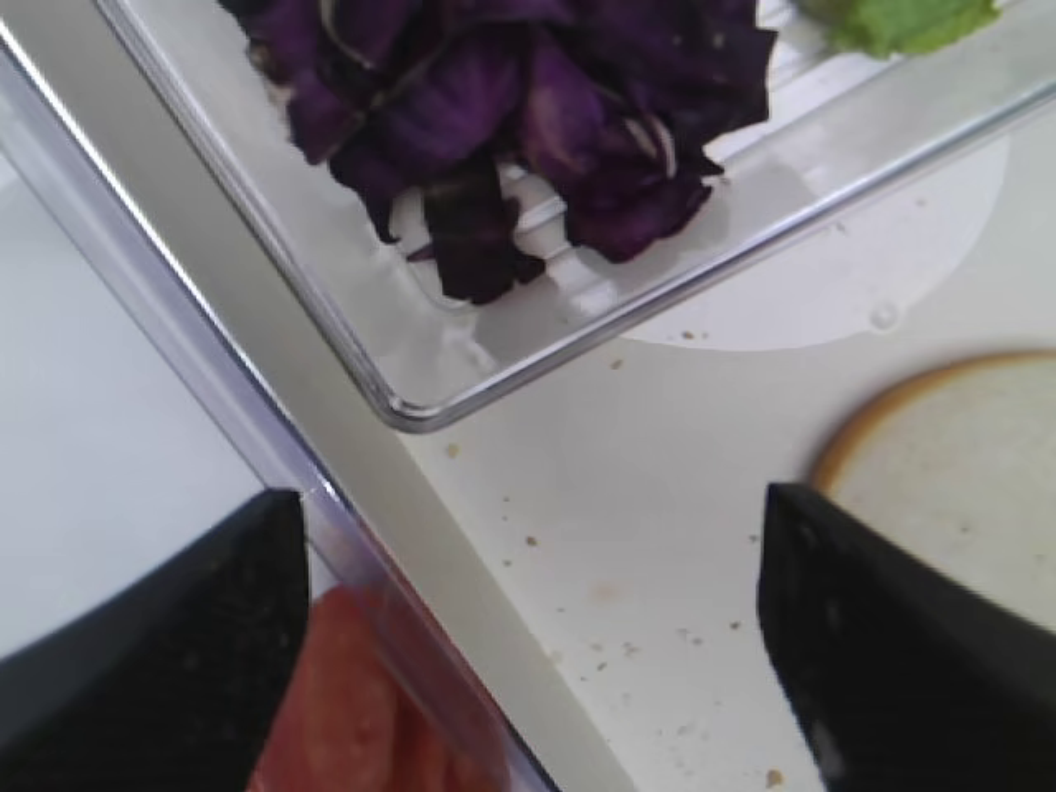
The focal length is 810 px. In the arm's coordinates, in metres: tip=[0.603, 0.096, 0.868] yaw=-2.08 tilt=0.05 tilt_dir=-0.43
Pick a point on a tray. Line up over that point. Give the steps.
Tray: at (860, 122)
Going straight down, the gripper lands at: (532, 374)
Offset right in the picture ≈ 0.070 m
Offset up in the picture ≈ 0.057 m
Picture right, in the arm's axes = (cos(yaw), sin(yaw)) = (cos(-2.08), sin(-2.08)) = (-0.487, -0.873)
Picture up, in the arm's axes = (-sin(yaw), cos(yaw)) = (0.873, -0.487)
Move = offset right × picture right + offset up × picture up = 0.070 × (-0.487, -0.873) + 0.057 × (0.873, -0.487) = (0.016, -0.089) m
Target = tip + move = (0.603, 0.096) + (0.016, -0.089) = (0.619, 0.007) m
Length of the move = √(0.016² + (-0.089)²) = 0.090 m
Lined up before the move (within 0.02 m)? 0.090 ≥ 0.02, so no
